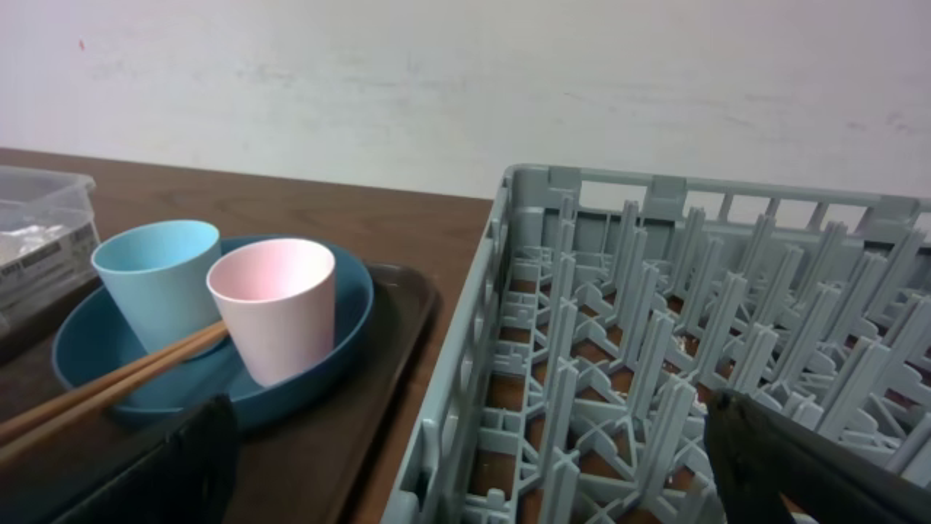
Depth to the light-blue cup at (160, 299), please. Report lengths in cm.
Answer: Approx. 29.6 centimeters
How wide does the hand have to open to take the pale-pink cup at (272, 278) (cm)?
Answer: Approx. 6.8 centimeters
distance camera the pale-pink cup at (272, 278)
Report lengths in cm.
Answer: Approx. 32.4 centimeters
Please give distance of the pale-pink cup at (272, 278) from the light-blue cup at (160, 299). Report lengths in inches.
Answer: Approx. 2.7 inches
